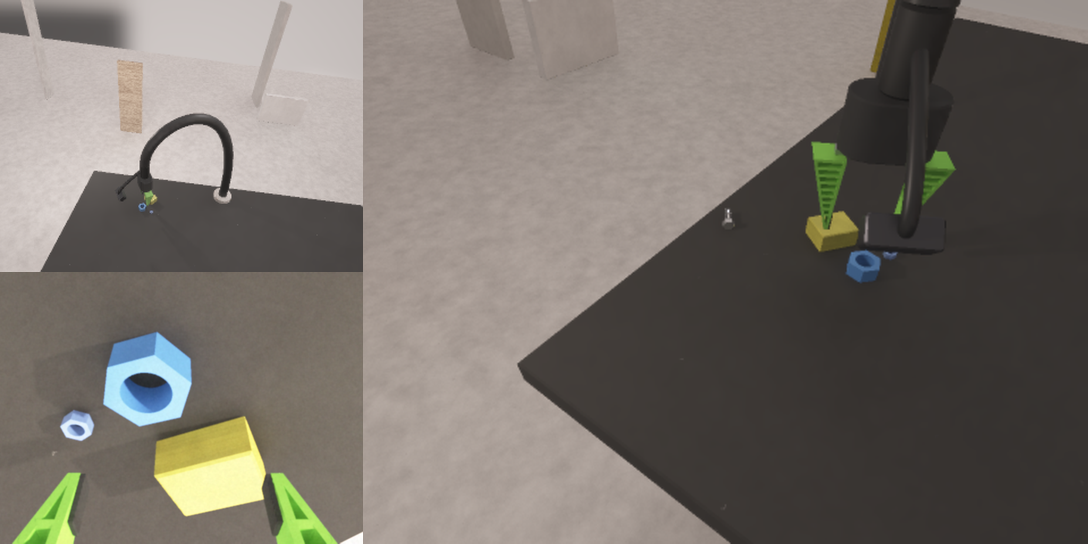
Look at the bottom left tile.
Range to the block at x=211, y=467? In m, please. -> 0.149 m.
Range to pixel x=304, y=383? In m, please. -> 0.148 m.
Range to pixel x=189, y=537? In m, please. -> 0.245 m.
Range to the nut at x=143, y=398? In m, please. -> 0.143 m.
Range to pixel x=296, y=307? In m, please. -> 0.124 m.
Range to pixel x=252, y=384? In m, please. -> 0.148 m.
